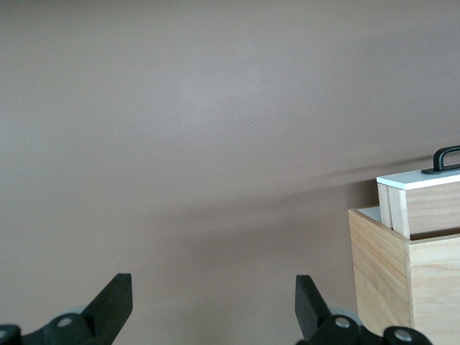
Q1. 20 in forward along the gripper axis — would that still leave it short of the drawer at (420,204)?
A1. No.

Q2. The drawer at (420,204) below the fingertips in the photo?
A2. No.

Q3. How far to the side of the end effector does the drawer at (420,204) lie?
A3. 31.4 cm to the right.

